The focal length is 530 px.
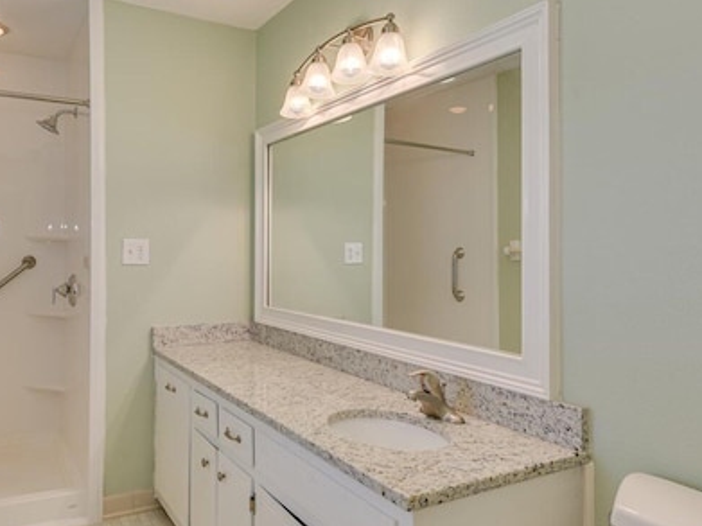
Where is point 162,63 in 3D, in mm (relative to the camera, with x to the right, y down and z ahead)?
(-892, -943, 2337)

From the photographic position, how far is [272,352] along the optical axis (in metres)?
2.32

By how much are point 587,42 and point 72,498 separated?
2.52 m

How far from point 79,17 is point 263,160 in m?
1.15

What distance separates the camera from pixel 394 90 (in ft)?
5.92

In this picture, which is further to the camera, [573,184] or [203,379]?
[203,379]

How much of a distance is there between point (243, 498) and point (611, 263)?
1178mm

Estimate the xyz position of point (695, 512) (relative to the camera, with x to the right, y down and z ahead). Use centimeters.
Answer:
(58, 43, 105)

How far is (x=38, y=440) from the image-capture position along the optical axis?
2979mm

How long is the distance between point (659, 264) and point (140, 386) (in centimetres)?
201

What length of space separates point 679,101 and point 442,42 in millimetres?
695

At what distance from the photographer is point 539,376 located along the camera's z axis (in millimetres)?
1376

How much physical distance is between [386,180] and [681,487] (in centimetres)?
118

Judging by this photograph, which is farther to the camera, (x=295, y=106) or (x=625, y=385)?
(x=295, y=106)

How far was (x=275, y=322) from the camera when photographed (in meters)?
2.42

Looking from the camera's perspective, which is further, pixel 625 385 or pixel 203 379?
pixel 203 379

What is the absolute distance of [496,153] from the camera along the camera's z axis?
60.2 inches

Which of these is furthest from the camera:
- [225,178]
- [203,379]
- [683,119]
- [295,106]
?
[225,178]

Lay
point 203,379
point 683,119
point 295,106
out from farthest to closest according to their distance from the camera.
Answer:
point 295,106 > point 203,379 > point 683,119

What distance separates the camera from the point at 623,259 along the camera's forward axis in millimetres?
1248

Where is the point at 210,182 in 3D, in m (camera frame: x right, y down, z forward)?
(-0.69, -0.40, 2.49)

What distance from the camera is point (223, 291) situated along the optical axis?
8.30ft

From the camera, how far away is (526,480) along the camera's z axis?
1.21m
